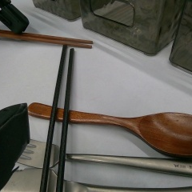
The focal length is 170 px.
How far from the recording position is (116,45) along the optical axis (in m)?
0.259

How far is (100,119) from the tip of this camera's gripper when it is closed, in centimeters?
5.4

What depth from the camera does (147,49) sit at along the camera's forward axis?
0.757 ft

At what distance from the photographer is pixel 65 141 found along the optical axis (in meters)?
0.154

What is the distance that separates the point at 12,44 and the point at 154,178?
0.978 ft

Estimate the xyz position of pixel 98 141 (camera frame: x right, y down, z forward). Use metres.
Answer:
(0.003, 0.041, 0.158)

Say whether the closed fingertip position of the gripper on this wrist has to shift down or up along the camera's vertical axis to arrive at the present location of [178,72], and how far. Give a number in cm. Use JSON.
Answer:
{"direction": "up", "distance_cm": 3.5}

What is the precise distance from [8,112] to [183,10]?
18.2 centimetres

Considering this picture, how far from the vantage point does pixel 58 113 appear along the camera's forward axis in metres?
0.178

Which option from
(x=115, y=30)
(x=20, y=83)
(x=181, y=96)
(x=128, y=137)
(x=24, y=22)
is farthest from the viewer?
(x=24, y=22)

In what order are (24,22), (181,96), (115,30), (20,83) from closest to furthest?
(181,96) → (20,83) → (115,30) → (24,22)

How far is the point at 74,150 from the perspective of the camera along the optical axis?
15.6 centimetres

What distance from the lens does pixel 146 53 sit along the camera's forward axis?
235 mm

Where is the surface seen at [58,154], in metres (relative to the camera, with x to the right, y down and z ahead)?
(-0.033, 0.051, 0.152)

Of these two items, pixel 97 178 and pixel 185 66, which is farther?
pixel 185 66

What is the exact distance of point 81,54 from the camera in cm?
25.6

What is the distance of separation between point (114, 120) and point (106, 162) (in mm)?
38

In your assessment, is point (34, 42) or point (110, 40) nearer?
point (110, 40)

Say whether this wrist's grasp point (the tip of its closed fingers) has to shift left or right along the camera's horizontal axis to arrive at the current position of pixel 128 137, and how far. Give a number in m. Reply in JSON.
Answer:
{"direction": "right", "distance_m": 0.021}

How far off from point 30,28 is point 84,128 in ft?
0.853

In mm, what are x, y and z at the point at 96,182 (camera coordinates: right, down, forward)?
(0, 67, 135)

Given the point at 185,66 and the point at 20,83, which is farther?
the point at 20,83

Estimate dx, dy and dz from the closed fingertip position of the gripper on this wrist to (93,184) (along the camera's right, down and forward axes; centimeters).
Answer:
(-0.9, 6.2, 2.2)

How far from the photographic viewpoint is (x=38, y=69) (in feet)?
0.801

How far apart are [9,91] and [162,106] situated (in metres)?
0.184

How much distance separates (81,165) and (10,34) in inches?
10.29

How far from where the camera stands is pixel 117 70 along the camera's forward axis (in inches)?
8.74
